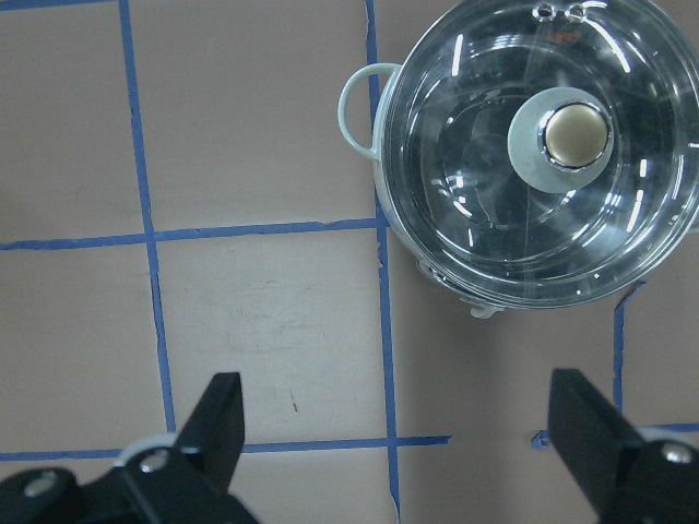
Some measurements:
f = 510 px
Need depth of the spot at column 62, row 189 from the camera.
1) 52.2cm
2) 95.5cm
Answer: 1)
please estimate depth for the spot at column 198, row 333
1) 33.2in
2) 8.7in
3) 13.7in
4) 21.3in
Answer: 4)
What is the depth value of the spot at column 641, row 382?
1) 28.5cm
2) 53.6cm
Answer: 2)
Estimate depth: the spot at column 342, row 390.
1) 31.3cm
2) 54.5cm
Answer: 2)
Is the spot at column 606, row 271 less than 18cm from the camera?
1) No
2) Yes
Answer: 1)
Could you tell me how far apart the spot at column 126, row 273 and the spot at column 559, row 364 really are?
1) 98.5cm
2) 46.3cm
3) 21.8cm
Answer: 2)
